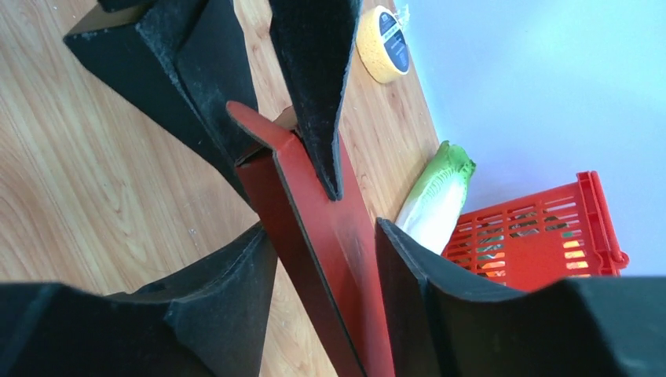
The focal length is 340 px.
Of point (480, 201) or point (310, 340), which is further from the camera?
point (480, 201)

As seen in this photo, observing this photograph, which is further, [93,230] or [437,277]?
[93,230]

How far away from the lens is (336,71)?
0.292 feet

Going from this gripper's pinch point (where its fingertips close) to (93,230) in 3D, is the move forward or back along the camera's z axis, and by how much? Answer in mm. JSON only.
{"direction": "forward", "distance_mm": 45}

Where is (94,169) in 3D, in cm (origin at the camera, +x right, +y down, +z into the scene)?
(-14.2, -1.0, 20.1)

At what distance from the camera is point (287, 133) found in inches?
4.21

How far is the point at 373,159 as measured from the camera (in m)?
0.47

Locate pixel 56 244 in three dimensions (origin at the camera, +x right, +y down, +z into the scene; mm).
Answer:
(-147, 31, 180)

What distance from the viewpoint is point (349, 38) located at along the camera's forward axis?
0.08m

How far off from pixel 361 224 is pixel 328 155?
6.2cm

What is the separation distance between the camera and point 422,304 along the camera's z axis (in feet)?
0.24

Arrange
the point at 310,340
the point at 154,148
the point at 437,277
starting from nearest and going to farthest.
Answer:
the point at 437,277
the point at 154,148
the point at 310,340

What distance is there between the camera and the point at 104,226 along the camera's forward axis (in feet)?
0.65

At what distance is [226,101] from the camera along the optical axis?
11.4 centimetres

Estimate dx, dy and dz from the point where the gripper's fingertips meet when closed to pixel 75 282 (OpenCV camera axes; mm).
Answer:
(-134, 35, 34)

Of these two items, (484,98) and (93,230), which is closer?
(93,230)

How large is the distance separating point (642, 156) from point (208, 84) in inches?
28.76

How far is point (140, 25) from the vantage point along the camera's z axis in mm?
81

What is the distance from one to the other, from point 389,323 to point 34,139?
0.21m

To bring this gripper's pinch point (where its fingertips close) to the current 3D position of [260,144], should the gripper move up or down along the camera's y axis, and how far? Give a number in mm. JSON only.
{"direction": "up", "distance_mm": 31}

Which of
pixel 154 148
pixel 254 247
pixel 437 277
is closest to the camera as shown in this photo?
pixel 437 277

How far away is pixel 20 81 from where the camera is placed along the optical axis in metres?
0.18

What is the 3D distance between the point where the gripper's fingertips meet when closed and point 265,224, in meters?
0.04

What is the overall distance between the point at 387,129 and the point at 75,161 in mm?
417

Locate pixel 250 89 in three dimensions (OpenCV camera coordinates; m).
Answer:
(-0.032, -0.039, 0.136)

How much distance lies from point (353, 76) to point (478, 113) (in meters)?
0.34

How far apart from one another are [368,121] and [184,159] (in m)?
0.30
